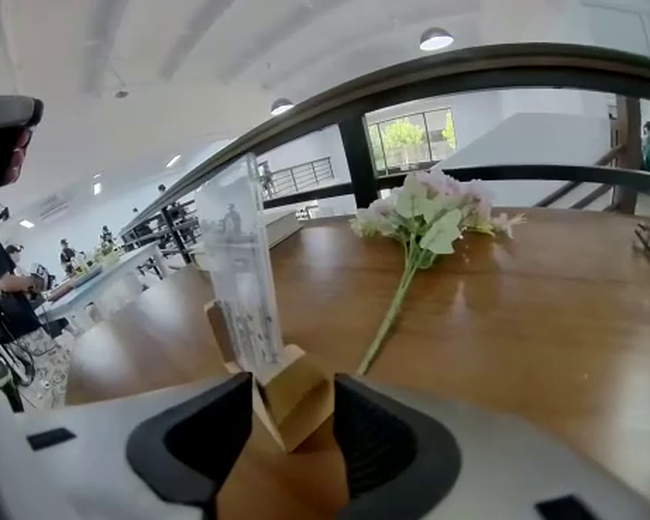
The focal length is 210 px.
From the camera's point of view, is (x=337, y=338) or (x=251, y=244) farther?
(x=337, y=338)

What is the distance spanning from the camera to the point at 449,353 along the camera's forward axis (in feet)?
0.414

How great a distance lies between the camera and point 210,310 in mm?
125

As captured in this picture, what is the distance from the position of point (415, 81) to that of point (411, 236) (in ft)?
1.099

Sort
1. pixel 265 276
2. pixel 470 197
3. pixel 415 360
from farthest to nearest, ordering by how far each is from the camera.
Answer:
pixel 470 197
pixel 415 360
pixel 265 276

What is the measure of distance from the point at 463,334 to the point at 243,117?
5980 millimetres

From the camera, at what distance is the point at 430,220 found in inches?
9.31

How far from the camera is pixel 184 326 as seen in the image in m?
0.234

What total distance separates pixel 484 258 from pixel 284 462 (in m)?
0.252

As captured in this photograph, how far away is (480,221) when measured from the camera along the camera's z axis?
246 millimetres

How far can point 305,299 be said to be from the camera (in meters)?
0.228

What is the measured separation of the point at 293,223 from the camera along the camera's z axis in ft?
1.559

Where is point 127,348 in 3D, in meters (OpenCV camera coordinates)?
(-0.274, 0.126, 0.210)

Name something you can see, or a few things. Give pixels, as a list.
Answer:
- table (550,336)
- card stand (246,281)

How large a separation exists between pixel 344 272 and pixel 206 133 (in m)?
5.557

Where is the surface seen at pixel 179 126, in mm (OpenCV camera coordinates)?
(-3134, -3051, 3639)

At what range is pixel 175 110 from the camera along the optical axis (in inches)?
135.06

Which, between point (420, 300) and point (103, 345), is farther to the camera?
point (103, 345)
